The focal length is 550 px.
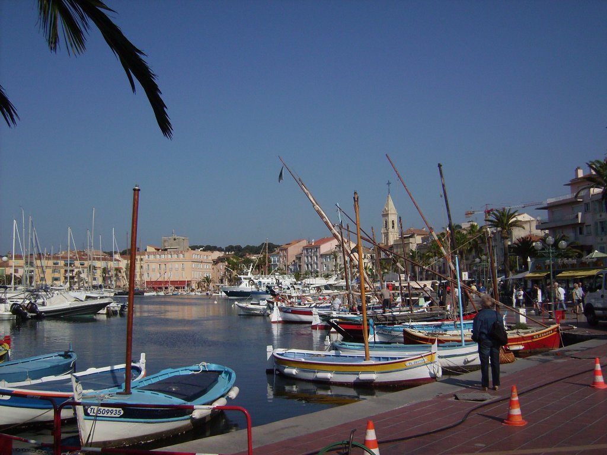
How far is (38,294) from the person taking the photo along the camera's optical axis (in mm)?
64500

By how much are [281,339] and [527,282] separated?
101ft

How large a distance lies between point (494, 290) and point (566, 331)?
4.38 metres

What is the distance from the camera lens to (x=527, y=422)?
9172mm

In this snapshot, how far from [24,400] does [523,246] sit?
185 feet

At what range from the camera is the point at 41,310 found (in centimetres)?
6116

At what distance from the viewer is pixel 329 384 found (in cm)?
1953

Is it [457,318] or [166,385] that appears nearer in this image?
[166,385]

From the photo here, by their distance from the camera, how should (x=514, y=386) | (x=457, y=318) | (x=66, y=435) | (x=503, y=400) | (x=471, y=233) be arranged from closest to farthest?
(x=514, y=386) → (x=503, y=400) → (x=66, y=435) → (x=457, y=318) → (x=471, y=233)

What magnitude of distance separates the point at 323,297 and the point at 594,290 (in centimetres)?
4062

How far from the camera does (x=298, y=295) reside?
65.2 m

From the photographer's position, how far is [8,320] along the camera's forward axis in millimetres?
58406

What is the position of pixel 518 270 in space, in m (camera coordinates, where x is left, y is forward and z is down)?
(-29.66, 76.19, 5.93)

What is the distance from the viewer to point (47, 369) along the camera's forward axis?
1808 cm

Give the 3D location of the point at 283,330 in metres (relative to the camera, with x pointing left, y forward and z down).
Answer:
(1.67, 46.53, 8.72)

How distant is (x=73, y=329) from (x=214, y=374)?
38.8m

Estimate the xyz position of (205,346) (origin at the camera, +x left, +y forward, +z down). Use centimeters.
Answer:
(631, 3572, 769)

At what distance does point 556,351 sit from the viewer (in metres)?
18.3

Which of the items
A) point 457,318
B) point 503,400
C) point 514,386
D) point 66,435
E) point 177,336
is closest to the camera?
point 514,386

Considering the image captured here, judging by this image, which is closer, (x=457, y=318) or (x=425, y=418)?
(x=425, y=418)

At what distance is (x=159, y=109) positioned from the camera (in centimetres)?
539

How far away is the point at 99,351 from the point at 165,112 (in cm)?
3148
